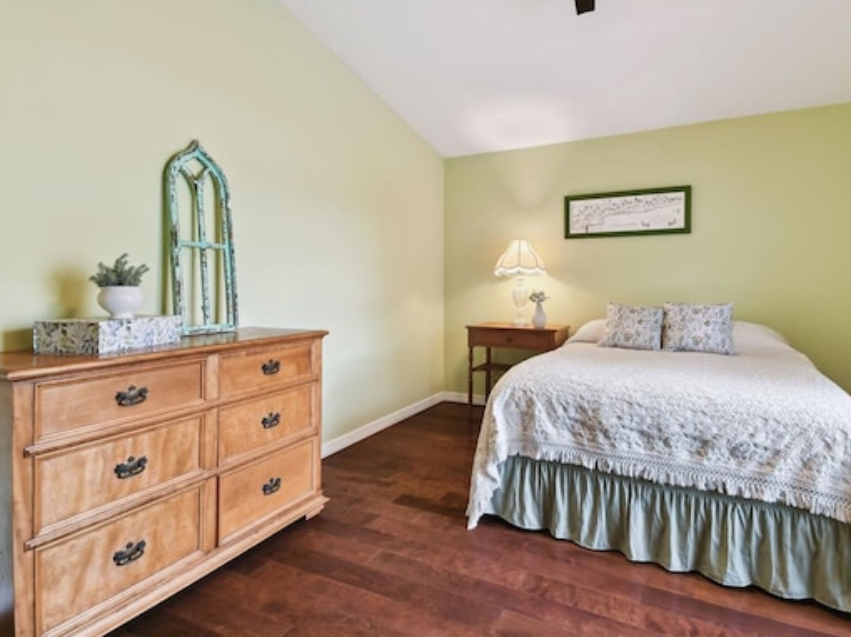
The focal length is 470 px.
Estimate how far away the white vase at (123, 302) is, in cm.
164.9
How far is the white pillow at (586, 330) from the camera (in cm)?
330.9
